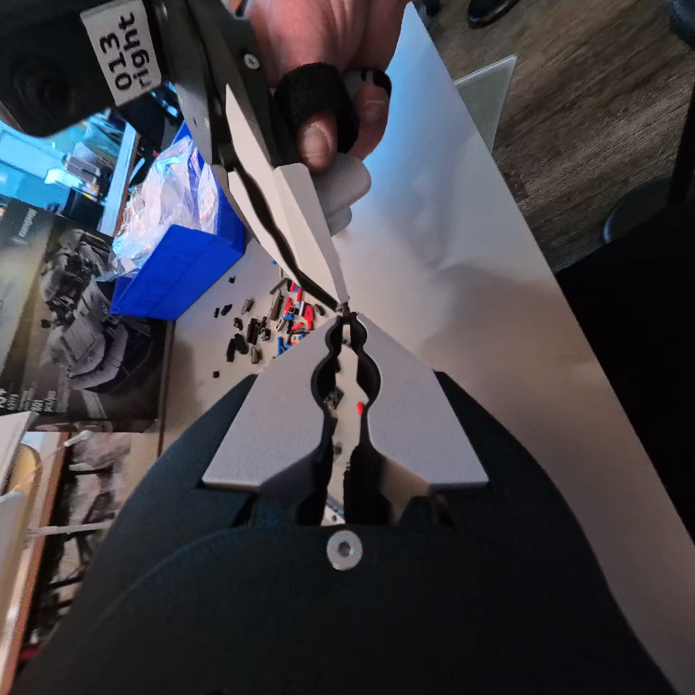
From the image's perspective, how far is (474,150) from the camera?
0.219m

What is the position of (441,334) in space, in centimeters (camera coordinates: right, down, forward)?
(6.6, -0.9, 20.5)

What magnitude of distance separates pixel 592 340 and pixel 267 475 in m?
0.275

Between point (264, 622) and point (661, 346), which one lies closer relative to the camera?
point (264, 622)

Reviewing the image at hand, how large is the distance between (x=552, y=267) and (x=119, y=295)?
1069mm

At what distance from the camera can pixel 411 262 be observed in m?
0.236

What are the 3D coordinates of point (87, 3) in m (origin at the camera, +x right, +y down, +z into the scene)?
(-0.107, -0.141, 0.119)

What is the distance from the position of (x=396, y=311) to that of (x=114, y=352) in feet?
1.799

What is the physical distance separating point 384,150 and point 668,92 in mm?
1032

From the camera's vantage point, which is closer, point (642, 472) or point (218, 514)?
point (218, 514)

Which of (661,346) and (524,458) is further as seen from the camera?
(661,346)

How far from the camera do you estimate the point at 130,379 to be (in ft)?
1.739

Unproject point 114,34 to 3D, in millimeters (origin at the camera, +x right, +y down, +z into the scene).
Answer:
(-105, -142, 132)

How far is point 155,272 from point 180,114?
300.1 cm

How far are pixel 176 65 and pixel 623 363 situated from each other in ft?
0.966

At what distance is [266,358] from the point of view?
0.345 meters

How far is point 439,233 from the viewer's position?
22.4 centimetres

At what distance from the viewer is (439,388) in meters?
0.089

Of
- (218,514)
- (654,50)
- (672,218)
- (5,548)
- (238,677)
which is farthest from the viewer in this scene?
(654,50)

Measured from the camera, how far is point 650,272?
211mm

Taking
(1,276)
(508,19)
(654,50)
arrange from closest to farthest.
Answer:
1. (1,276)
2. (654,50)
3. (508,19)

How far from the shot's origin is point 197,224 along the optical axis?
0.423 m

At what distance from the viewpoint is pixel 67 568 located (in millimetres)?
3216
